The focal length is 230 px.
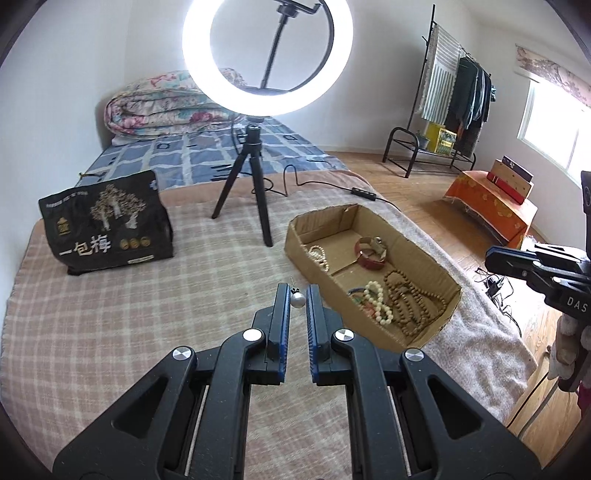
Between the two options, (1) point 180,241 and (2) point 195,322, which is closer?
(2) point 195,322

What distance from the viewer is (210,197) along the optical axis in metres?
0.490

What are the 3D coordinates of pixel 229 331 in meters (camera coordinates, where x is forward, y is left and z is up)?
(0.259, 0.084, -0.124)

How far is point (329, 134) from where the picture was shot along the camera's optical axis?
1840 mm

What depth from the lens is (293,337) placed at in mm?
265

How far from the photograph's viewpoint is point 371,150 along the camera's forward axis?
2.100m

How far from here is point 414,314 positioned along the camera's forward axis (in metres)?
0.294

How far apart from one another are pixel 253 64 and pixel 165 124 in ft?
2.658

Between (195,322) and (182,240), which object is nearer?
(195,322)

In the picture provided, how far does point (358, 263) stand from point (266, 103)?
297 mm

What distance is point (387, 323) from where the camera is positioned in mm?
276

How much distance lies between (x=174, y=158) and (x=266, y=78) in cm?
55.9

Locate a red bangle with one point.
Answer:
[369, 254]

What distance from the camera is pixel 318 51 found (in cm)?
130.0

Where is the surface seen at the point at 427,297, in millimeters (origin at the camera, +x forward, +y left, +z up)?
(327, -221, -109)

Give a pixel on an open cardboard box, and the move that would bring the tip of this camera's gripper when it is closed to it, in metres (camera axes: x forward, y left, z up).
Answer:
[295,236], offset (0.193, 0.000, 0.029)

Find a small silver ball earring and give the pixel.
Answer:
(297, 300)

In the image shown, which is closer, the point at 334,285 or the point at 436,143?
the point at 334,285

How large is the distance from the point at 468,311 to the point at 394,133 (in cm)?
201.7

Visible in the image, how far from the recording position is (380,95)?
5.662 ft
